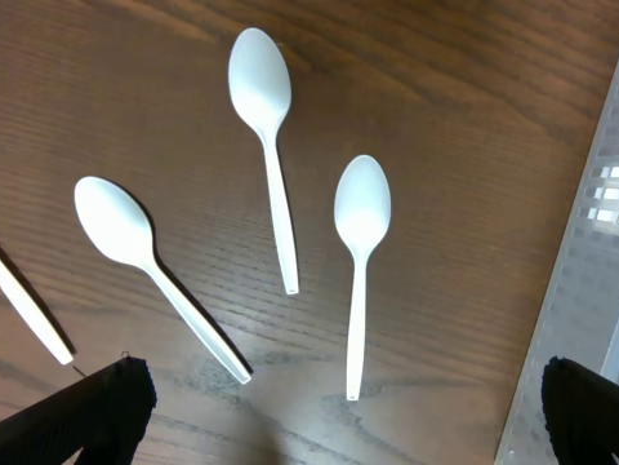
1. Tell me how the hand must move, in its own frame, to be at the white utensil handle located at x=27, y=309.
left by 20.3cm, down by 9.0cm, forward by 14.8cm
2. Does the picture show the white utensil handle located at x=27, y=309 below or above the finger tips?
above
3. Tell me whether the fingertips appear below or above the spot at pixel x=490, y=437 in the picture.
above
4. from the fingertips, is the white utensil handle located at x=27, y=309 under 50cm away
yes
